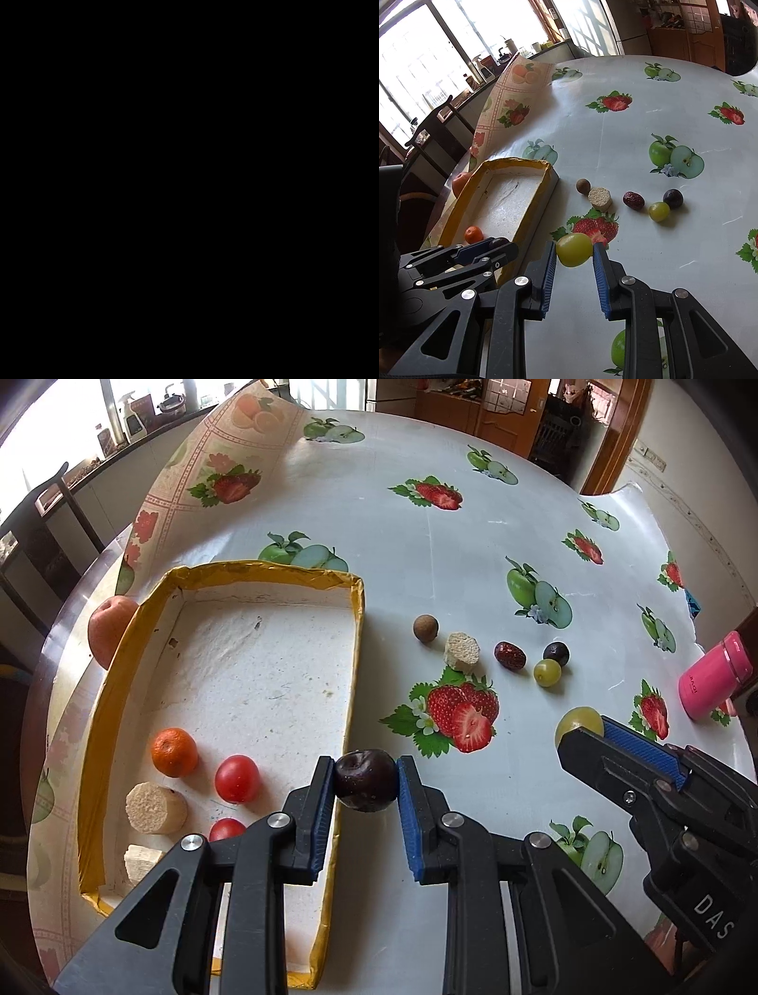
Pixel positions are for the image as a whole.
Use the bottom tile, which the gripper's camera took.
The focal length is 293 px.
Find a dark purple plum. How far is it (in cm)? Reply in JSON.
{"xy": [364, 781], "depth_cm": 11.0}
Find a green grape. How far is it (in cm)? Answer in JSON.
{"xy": [547, 672], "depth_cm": 21.4}
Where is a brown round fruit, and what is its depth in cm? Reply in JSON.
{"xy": [425, 628], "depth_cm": 22.6}
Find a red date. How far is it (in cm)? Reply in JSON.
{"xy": [509, 655], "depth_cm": 22.2}
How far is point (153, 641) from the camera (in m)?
0.209
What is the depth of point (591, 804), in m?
0.174
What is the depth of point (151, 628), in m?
0.203
